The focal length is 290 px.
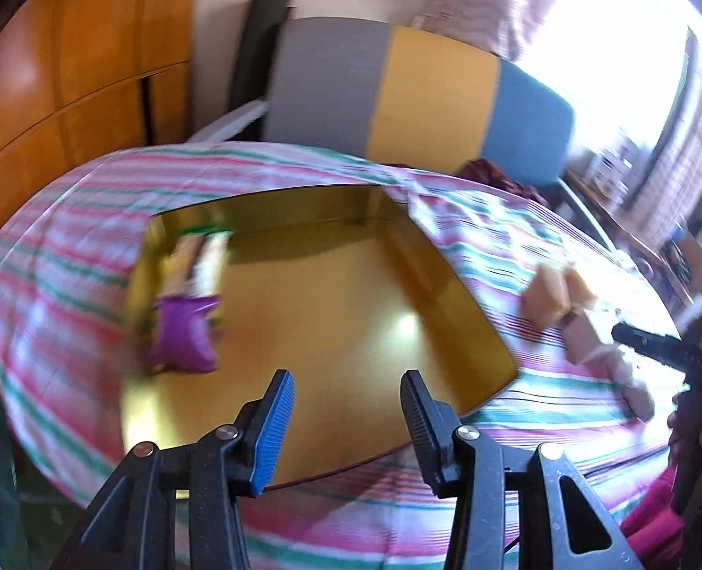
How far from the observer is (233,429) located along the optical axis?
0.07 meters

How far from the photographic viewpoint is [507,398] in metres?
0.23

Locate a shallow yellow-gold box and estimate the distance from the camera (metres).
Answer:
[335, 308], 0.269 metres

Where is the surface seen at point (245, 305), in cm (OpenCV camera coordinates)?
(-9.8, 1.8, 25.6)

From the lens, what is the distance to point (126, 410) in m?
0.12

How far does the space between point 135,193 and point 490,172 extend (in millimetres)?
798

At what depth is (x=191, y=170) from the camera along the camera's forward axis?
16.45 inches

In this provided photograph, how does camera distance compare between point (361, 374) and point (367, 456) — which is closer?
point (367, 456)

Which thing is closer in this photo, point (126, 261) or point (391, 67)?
point (126, 261)

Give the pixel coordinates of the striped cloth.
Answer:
[56,258]

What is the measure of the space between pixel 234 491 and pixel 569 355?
0.38m

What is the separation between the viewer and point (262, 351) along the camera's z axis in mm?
229

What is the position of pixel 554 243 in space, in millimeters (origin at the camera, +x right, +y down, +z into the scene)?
(395, -86, 460)

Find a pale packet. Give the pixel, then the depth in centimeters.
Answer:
(202, 258), 25.2 centimeters

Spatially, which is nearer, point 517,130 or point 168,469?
point 168,469

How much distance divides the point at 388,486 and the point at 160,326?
206 millimetres

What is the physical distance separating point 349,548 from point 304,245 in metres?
0.29

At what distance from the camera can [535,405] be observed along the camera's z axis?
0.22 m

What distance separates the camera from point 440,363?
0.25m

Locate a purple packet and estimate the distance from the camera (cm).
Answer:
(184,336), 19.2 cm

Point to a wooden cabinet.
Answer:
[69, 73]

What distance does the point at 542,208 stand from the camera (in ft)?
1.70
